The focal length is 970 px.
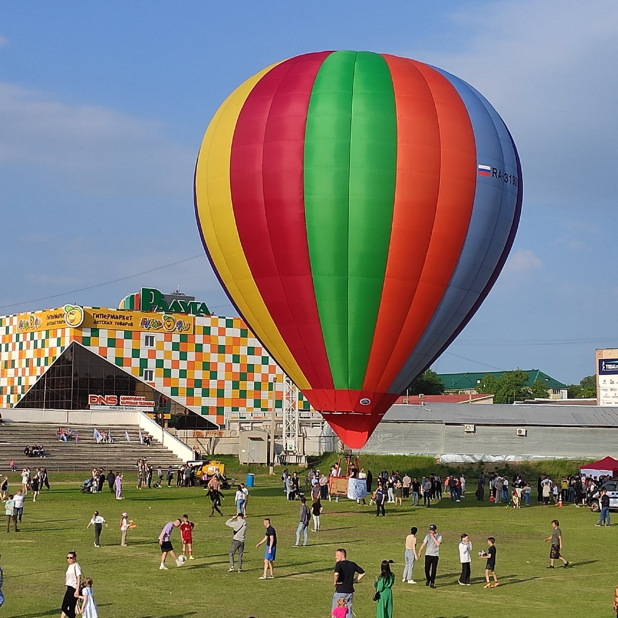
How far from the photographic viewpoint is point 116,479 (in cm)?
4531

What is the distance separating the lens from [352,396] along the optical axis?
3567 centimetres

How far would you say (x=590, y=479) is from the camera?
47927 mm

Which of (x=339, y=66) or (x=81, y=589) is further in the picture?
(x=339, y=66)

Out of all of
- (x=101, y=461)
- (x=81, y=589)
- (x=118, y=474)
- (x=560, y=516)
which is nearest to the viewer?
(x=81, y=589)

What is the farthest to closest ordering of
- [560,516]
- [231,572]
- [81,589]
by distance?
[560,516]
[231,572]
[81,589]

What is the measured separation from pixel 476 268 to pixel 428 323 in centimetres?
277

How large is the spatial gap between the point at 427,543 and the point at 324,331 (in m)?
13.3

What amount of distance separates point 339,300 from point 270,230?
3.50 meters

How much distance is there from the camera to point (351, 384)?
35.6 m

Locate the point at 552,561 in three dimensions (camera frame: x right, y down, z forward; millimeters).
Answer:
(6500, 6750, 26093)

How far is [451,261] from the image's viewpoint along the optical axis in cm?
3523

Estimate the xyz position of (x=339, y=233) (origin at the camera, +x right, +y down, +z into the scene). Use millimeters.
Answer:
(1069, -2650, 34310)

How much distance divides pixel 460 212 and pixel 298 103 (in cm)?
705

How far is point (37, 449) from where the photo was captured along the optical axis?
59.5 meters

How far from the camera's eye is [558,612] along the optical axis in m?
20.0

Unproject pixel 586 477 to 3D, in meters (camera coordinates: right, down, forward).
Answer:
(14.38, 8.71, 50.55)

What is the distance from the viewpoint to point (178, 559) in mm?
25614

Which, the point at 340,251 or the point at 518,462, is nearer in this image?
the point at 340,251

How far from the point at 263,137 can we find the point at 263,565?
1624 cm

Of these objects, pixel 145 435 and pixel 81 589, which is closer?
pixel 81 589

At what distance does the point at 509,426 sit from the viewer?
6549 centimetres

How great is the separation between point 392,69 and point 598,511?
21.8m
